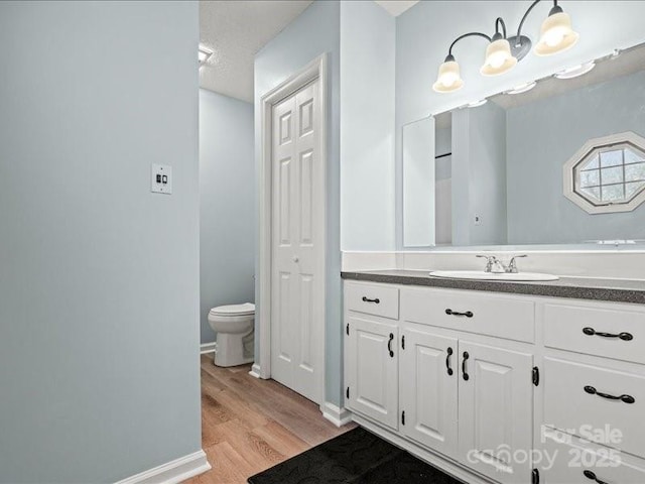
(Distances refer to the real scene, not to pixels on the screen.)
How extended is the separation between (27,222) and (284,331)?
1723 millimetres

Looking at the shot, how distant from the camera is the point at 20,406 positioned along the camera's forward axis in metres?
1.21

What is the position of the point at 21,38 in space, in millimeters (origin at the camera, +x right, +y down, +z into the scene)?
(-1039, -702, 1212)

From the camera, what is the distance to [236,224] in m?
3.73

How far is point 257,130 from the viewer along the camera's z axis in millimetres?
2844

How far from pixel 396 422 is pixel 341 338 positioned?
539mm

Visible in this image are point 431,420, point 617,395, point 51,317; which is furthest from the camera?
point 431,420

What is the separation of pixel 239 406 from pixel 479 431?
1.46 m

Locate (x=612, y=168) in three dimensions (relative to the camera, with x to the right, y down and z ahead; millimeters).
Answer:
(1265, -319, 1531)

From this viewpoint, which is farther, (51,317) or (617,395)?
(51,317)

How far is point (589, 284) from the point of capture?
118 centimetres

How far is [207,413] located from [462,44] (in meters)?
2.68

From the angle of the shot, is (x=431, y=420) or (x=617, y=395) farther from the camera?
(x=431, y=420)

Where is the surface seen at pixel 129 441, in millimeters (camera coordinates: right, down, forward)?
(-780, 804, 1417)

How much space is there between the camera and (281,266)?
2646mm

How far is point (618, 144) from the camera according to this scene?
1517 mm

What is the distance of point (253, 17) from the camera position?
8.03 feet

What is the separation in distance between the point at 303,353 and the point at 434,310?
1146 mm

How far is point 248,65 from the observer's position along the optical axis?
3068 millimetres

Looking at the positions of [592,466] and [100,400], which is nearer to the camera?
[592,466]

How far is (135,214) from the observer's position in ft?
4.73

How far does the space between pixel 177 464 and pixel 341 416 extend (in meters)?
0.89

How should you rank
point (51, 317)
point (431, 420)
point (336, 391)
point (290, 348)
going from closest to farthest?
point (51, 317) → point (431, 420) → point (336, 391) → point (290, 348)
